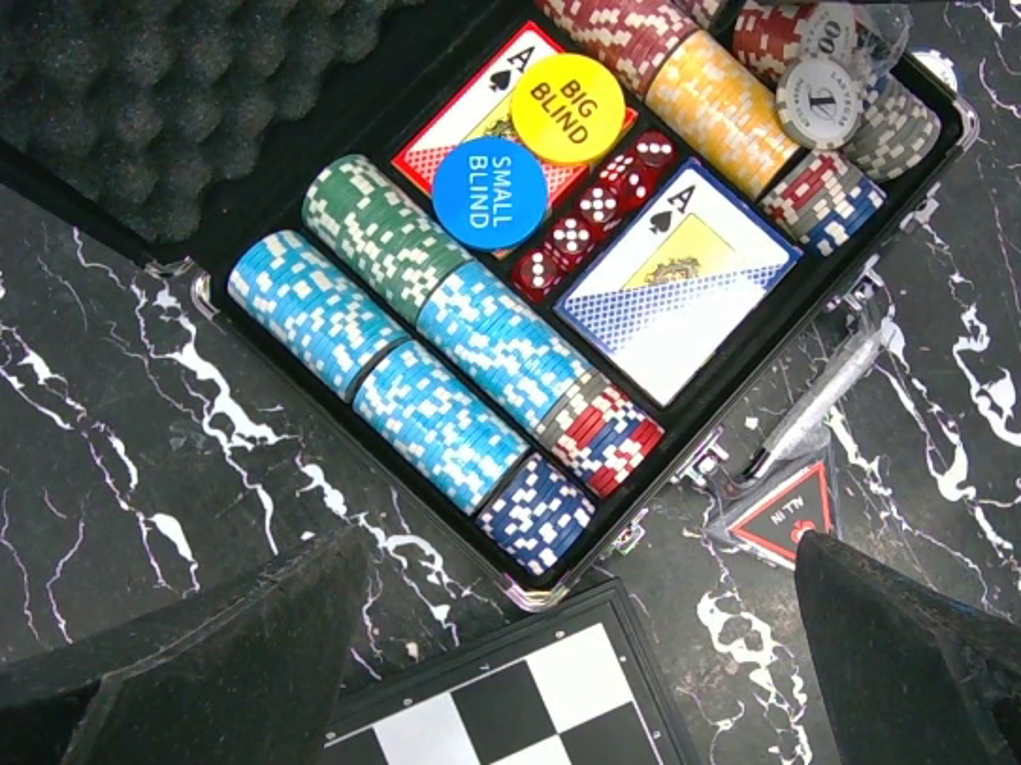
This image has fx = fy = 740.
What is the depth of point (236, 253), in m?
0.31
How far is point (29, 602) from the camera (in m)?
0.33
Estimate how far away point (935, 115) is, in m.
0.33
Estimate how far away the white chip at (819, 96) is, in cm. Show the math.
Actual size: about 3.9 cm
Opposite edges: (819, 57), (819, 149)
Apparent size = 149 - 57 = 92 px
Distance = focal length * actual size / apparent size = 740 * 3.9 / 92 = 31.4 cm
